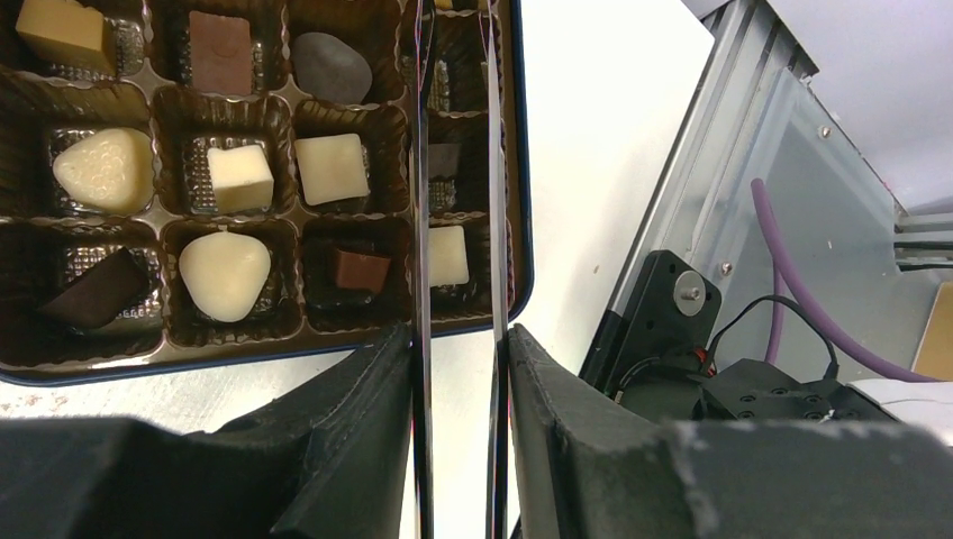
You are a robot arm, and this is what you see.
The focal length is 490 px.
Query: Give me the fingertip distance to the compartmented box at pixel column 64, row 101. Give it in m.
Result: 0.151 m
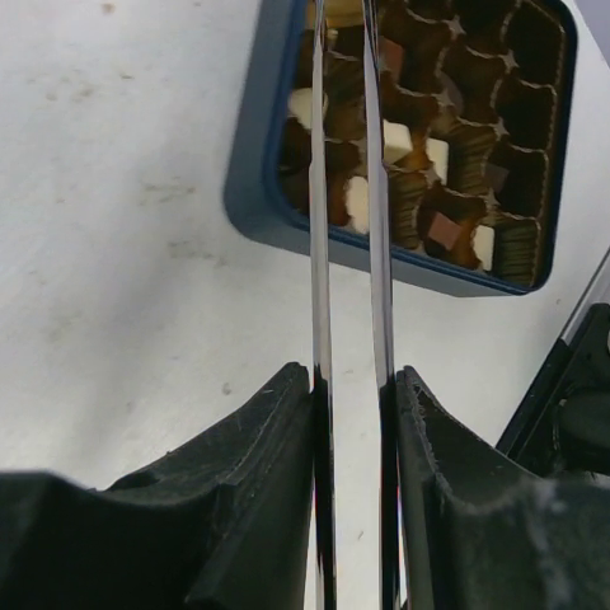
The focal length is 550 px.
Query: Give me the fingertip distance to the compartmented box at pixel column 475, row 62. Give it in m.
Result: 0.248 m
